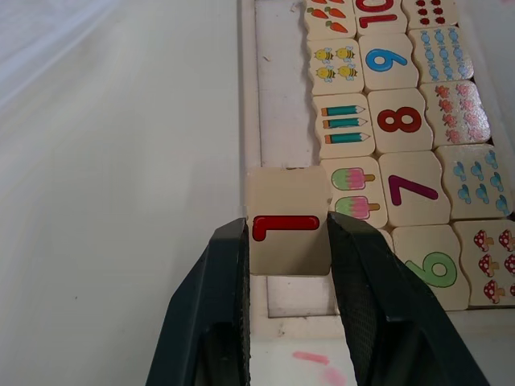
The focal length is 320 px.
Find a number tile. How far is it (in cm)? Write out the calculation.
Location: (394, 108)
Endpoints: (372, 125), (424, 117)
Size in pixels = √((424 − 372)² + (125 − 117)²) = 53 px
Physical size ≈ 2.6 cm
Depth = focal length × physical size / size in pixels = 320 × 2.6 / 53 = 15.7 cm
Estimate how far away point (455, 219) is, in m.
0.14
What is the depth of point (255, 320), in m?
0.14
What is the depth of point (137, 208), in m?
0.16
